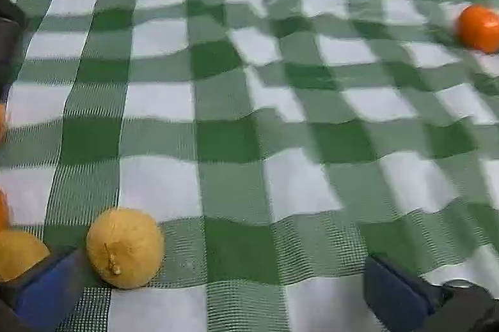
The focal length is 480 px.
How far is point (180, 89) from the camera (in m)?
0.233
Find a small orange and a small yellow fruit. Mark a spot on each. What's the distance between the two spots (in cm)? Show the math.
Small orange: pixel (478, 27), depth ≈ 30.1 cm
Small yellow fruit: pixel (123, 241), depth ≈ 14.5 cm
Offset across the image ≈ 24.0 cm
Depth offset = 30.1 - 14.5 = 15.6 cm
Total distance = sqrt(offset across the image^2 + depth offset^2) = sqrt(24.0^2 + 15.6^2) = 28.6 cm
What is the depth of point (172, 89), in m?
0.233
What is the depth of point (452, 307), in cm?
7.9
